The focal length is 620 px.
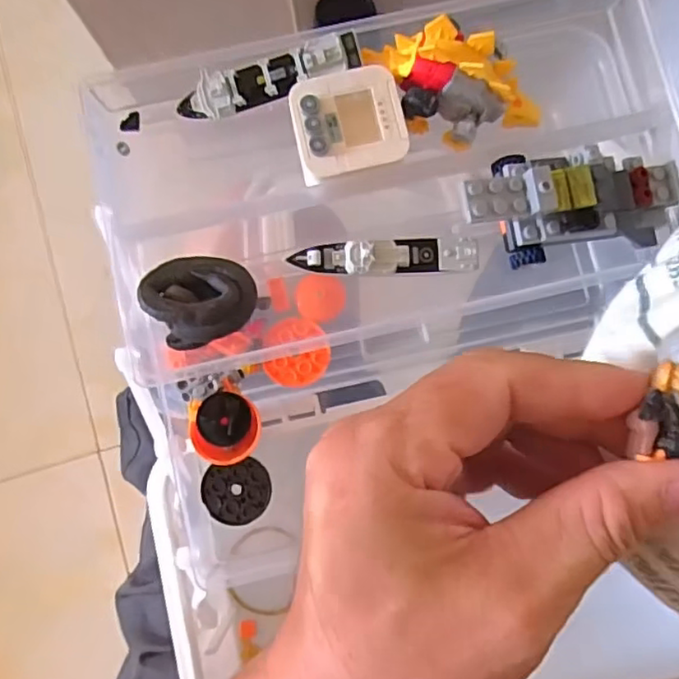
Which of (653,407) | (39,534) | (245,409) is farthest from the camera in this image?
(39,534)

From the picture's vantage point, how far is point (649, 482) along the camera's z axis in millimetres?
167

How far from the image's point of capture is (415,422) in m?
0.163

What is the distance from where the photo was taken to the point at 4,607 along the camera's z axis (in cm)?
92.9

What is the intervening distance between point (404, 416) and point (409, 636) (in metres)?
0.056

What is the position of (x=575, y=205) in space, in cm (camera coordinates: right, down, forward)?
(8.7, -5.0, 23.0)

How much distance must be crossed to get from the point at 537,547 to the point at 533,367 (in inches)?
1.89

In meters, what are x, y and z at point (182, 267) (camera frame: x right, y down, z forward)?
(-0.061, -0.028, 0.241)

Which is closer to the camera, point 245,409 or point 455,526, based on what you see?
point 455,526

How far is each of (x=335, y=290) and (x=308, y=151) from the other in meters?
0.071

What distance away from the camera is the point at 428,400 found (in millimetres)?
167

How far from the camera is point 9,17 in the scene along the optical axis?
0.888 meters

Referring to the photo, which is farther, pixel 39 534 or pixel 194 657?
pixel 39 534

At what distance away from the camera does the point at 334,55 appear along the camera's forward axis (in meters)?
0.242

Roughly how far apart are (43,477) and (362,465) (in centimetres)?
88.6

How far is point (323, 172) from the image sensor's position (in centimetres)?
23.9

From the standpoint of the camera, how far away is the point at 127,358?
9.17 inches

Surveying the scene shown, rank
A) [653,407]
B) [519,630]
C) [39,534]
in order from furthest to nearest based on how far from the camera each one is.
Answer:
[39,534] > [653,407] > [519,630]

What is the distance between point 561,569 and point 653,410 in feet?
0.171

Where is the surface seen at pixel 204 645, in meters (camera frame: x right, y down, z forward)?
(-0.063, 0.143, 0.290)

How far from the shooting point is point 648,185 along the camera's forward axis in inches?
9.60

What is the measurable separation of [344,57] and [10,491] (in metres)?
0.880
